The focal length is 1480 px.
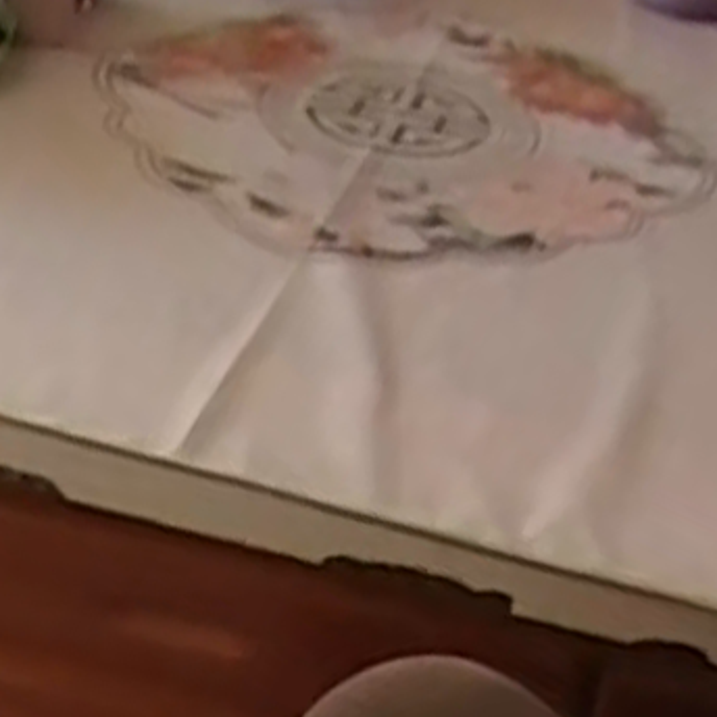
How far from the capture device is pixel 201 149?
35.73 inches

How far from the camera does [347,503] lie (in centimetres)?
62.2

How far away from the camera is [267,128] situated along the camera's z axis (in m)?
0.945

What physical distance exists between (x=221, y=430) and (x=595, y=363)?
19.5 cm

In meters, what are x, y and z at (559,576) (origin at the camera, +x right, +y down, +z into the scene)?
(0.082, 0.089, 0.611)

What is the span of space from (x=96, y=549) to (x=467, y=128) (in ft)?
1.436

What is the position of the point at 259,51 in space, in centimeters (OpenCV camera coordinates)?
(-6.9, -21.4, 104.9)

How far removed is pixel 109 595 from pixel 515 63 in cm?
57.0

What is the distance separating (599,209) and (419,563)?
0.351 meters

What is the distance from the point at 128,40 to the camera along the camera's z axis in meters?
1.042

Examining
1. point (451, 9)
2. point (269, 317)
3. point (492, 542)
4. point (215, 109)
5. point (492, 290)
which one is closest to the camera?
point (492, 542)

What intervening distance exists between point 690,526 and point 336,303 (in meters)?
0.225

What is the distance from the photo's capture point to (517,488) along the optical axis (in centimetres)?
63.0

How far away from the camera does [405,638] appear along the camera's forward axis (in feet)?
2.203

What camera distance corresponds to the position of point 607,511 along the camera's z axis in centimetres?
61.8

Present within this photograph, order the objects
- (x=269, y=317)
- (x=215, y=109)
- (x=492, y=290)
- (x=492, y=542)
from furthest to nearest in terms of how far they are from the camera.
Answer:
(x=215, y=109), (x=492, y=290), (x=269, y=317), (x=492, y=542)

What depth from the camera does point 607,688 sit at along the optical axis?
0.659 metres

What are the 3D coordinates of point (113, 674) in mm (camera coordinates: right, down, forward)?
(-125, 162, 747)

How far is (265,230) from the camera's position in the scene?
840mm

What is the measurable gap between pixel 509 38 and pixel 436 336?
1.540 feet

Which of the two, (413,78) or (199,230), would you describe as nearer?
(199,230)

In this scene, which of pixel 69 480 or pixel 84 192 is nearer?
pixel 69 480
